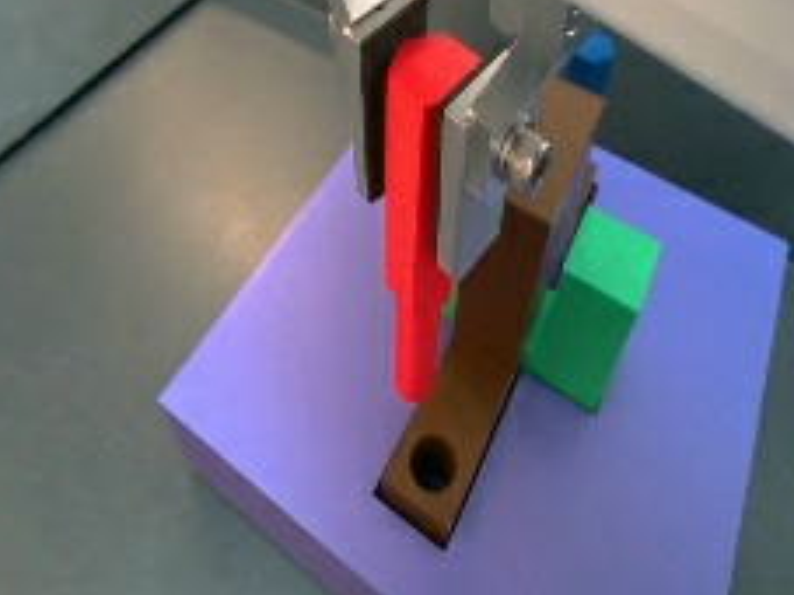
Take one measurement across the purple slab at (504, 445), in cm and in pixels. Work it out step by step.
Actual size: about 24.6 cm
Opposite edges: (171, 388), (743, 487)
Size in pixels = sqrt((743 - 171)^2 + (487 - 388)^2) = 581 px
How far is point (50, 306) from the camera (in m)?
0.33
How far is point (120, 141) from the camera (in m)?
0.39
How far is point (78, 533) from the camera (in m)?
0.26
